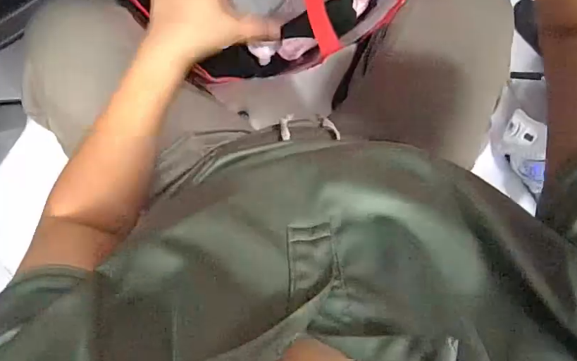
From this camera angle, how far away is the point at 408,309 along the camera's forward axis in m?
0.21

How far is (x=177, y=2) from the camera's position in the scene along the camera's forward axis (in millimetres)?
369

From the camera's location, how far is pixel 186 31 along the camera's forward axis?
1.206 feet

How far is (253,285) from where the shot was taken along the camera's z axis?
0.24m

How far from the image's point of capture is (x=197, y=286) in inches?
9.01

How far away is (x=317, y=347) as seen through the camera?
8.34 inches

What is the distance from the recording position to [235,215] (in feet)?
0.90

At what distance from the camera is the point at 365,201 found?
0.27 m
